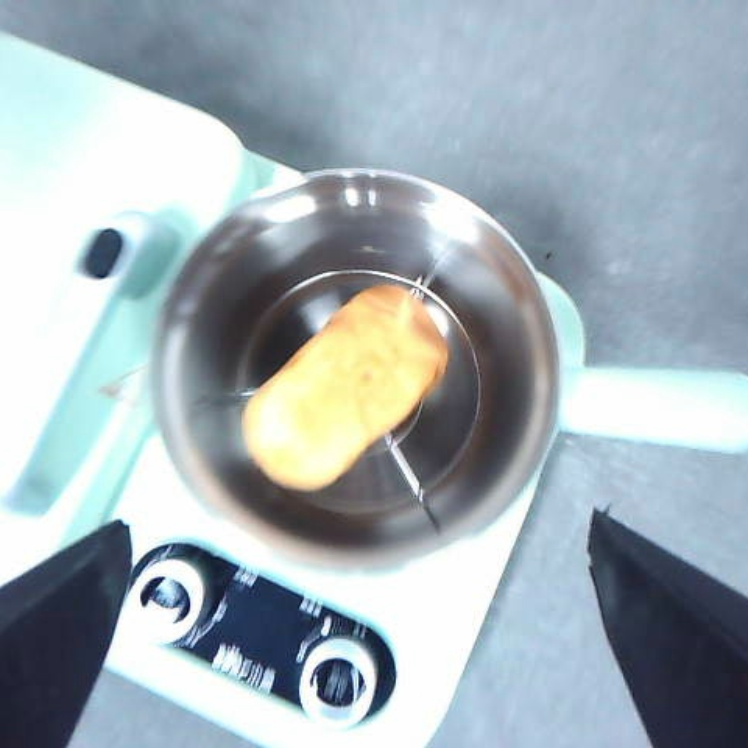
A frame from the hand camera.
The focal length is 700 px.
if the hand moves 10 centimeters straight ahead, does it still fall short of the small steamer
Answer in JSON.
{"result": true}
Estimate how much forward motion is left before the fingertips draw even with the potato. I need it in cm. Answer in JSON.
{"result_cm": 14}
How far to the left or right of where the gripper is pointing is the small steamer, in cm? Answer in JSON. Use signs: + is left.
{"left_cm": -5}
